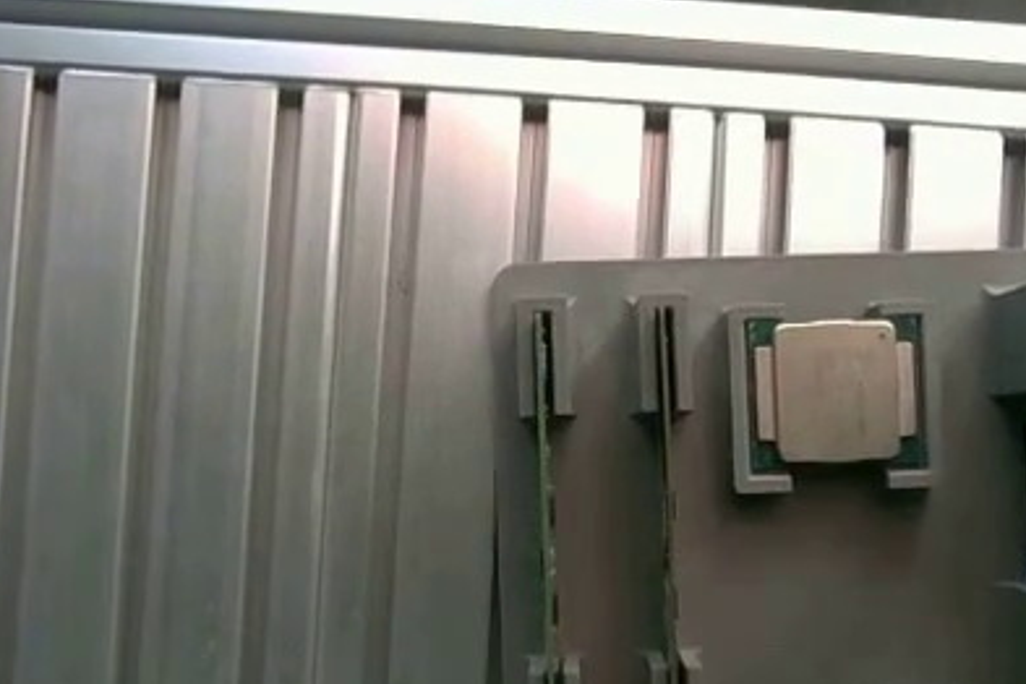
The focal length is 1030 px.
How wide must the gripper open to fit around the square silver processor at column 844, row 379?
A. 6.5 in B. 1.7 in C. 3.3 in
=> B. 1.7 in
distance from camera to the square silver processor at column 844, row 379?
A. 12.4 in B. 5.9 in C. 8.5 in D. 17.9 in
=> A. 12.4 in
